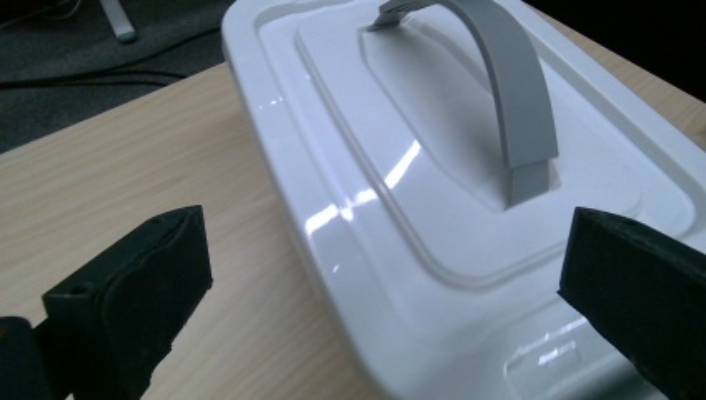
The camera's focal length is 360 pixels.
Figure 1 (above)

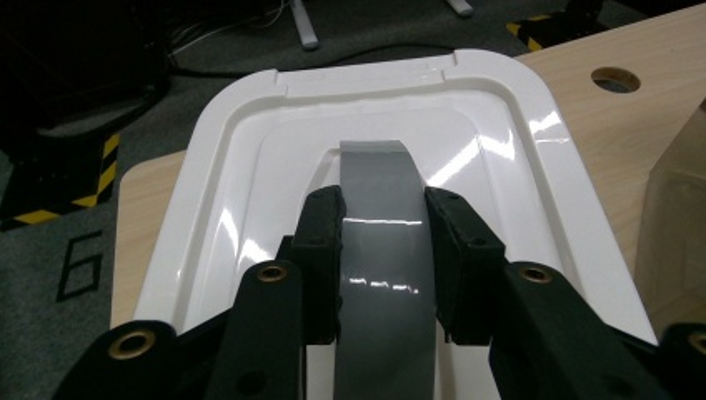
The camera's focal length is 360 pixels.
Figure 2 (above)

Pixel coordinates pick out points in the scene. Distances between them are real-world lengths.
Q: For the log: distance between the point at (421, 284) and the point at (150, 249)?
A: About 0.30 m
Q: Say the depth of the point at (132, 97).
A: About 1.49 m
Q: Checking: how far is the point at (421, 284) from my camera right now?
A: About 0.09 m
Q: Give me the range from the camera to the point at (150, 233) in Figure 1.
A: About 0.07 m
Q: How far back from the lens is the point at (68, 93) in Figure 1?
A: About 1.24 m
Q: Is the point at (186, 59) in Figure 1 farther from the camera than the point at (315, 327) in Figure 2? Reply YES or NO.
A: YES
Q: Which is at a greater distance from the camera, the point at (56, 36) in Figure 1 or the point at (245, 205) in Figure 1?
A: The point at (56, 36) in Figure 1
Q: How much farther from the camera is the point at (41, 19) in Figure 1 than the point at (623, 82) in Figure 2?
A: 1.05 m
